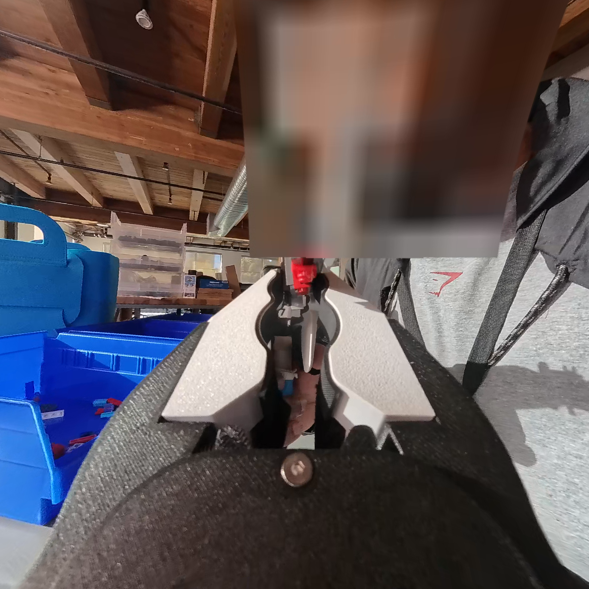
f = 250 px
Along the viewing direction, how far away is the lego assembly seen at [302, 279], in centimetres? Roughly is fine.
12

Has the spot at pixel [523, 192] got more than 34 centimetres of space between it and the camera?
No.

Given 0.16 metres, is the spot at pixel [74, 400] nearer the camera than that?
No.

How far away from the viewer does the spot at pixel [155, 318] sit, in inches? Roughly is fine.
28

